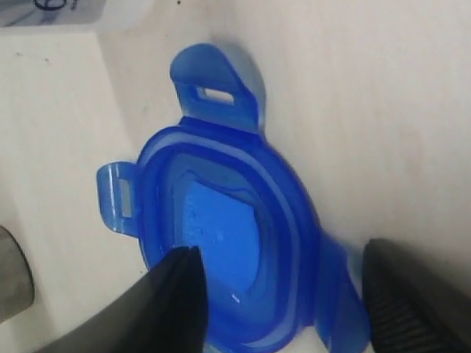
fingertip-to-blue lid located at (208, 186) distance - 5.1 centimetres
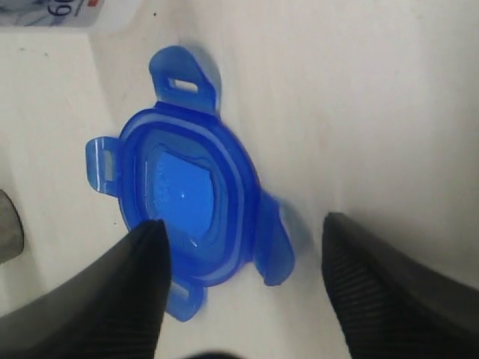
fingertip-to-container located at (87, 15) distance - 11.3 centimetres
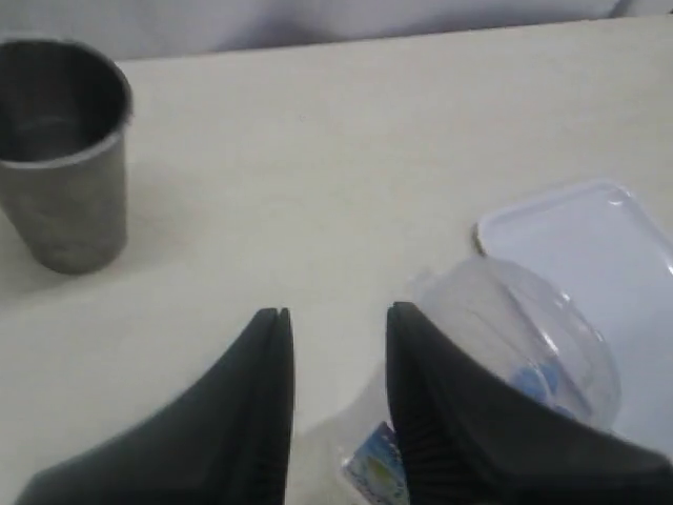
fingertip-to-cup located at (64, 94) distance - 27.0 centimetres
